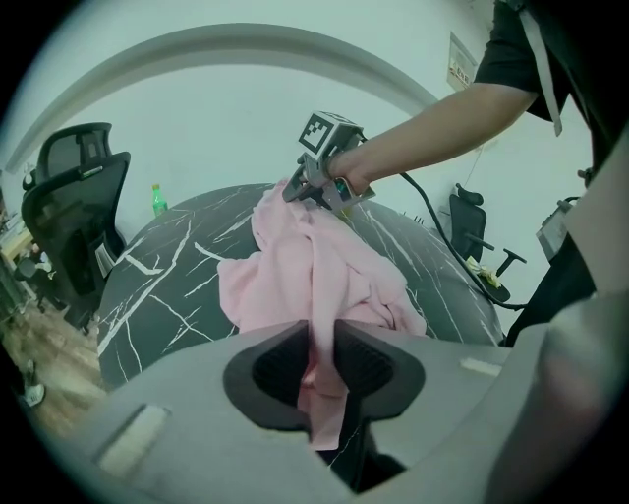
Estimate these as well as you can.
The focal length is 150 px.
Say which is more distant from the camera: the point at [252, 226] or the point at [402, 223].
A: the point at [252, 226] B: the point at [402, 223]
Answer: B: the point at [402, 223]
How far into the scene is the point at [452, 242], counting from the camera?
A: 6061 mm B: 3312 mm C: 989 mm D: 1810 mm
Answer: C: 989 mm
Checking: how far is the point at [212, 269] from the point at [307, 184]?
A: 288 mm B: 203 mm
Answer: B: 203 mm
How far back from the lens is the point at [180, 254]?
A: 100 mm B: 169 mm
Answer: B: 169 mm
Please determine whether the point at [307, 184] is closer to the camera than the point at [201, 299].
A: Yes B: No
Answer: B: No
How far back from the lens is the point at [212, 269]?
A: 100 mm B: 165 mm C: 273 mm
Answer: B: 165 mm
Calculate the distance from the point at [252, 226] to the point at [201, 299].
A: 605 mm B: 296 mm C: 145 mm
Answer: C: 145 mm
